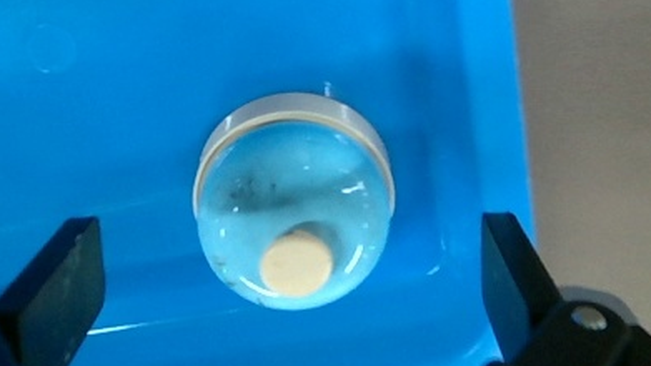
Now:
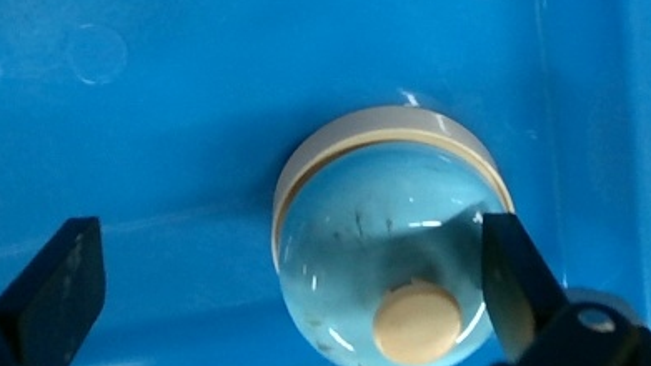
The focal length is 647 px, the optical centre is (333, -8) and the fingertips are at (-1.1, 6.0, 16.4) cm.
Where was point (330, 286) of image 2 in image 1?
[232, 235]
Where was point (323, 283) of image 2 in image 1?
[229, 233]
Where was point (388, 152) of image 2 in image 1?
[283, 129]
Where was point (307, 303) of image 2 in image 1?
[217, 248]
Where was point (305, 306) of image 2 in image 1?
[215, 251]
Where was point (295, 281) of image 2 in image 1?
[209, 232]
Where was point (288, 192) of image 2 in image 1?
[206, 161]
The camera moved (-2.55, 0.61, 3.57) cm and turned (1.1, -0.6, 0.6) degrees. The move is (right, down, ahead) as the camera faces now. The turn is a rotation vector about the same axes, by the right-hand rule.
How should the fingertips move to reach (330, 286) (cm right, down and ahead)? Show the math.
In image 1: (232, 235)
Lens distortion: small
Corrected for the turn = (232, 235) rotated by (-1.1, 0.6, -0.6) degrees = (241, 250)
Disparity in x = 241 − 330 = -89 px
Pixels from centre = 241 − 333 = -92 px
Depth = (focal length × move right − pixels from centre × move ahead) / disparity = (647 × (-2.55) − (-92) × 3.57) / (-89) = (-1649.85 − (-328.44)) / (-89) = -1321.41 / (-89) = 14.8 cm
Right of the camera = (x − centre x) × depth / focal length = (330 − 333) × 14.8 / 647 = -0.1 cm
Down from the camera = (y − centre y) × depth / focal length = (286 − (-8)) × 14.8 / 647 = 6.7 cm
Offset = (right, down, depth) − fingertips = (-0.1, 6.7, 14.8) − (-1.1, 6.0, 16.4) = (1.0, 0.7, -1.6) cm
Would closing now pinch that exact spot? yes
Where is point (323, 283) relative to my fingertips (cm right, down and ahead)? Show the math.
In image 1: (229, 233)
Lens distortion: small
Corrected for the turn = (229, 233) rotated by (-1.1, 0.6, -0.6) degrees = (238, 248)
Disparity in x = 238 − 323 = -85 px
Pixels from centre = 238 − 333 = -95 px
Depth = (focal length × move right − pixels from centre × move ahead) / disparity = (647 × (-2.55) − (-95) × 3.57) / (-85) = (-1649.85 − (-339.15)) / (-85) = -1310.7 / (-85) = 15.4 cm
Right of the camera = (x − centre x) × depth / focal length = (323 − 333) × 15.4 / 647 = -0.2 cm
Down from the camera = (y − centre y) × depth / focal length = (283 − (-8)) × 15.4 / 647 = 6.9 cm
Offset = (right, down, depth) − fingertips = (-0.2, 6.9, 15.4) − (-1.1, 6.0, 16.4) = (0.9, 0.9, -1.0) cm
Would closing now pinch that exact spot? yes
